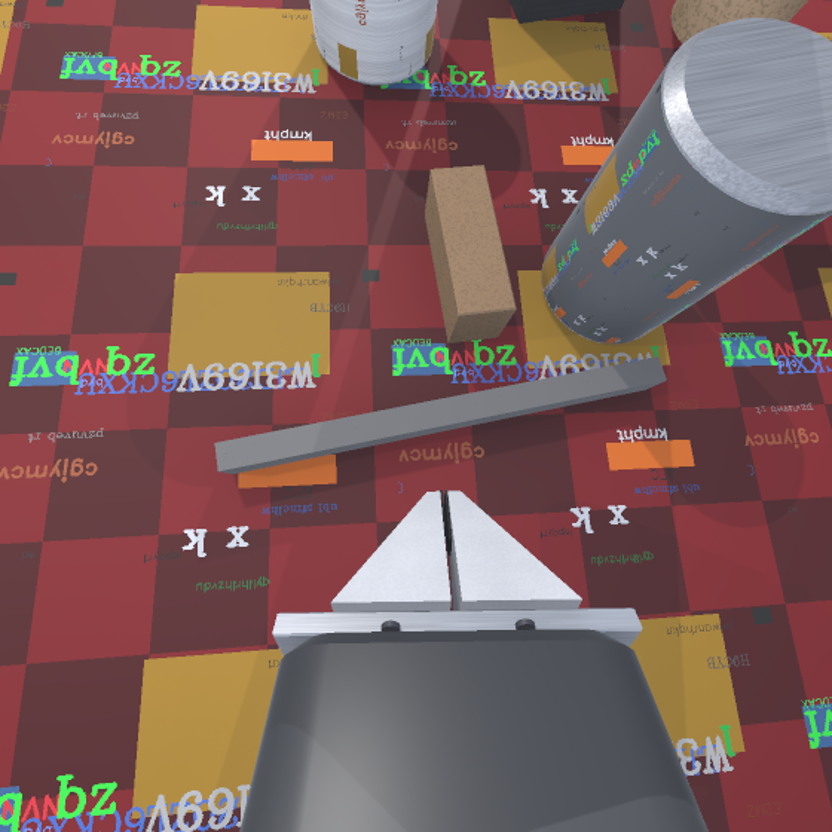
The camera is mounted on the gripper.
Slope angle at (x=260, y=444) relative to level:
0 degrees
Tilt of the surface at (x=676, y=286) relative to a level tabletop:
90 degrees
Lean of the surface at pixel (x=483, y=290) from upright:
90 degrees
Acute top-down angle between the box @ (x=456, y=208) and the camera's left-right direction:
81 degrees
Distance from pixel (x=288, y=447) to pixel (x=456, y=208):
5.5in
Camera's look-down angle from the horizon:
77 degrees
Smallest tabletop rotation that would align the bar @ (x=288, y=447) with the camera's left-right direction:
12 degrees
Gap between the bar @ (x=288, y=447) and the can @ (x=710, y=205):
0.6in
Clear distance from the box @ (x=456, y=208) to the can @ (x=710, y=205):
1.2in
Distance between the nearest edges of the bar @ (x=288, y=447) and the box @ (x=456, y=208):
1.2in
